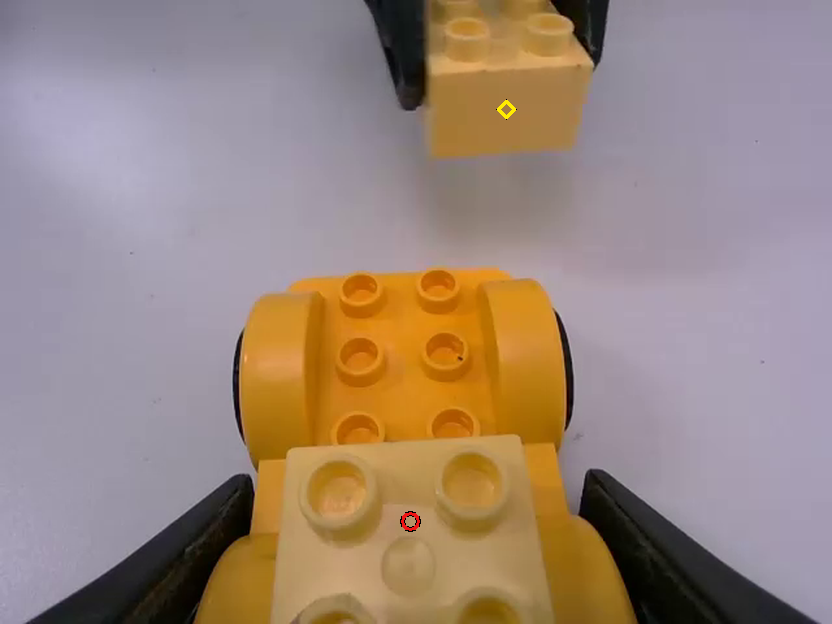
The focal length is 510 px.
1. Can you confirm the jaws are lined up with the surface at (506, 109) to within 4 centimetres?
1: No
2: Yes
1
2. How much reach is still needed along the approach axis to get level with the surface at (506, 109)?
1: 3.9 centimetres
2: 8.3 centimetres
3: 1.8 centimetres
1
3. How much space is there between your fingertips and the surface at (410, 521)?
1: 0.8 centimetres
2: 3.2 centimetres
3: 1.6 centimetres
2
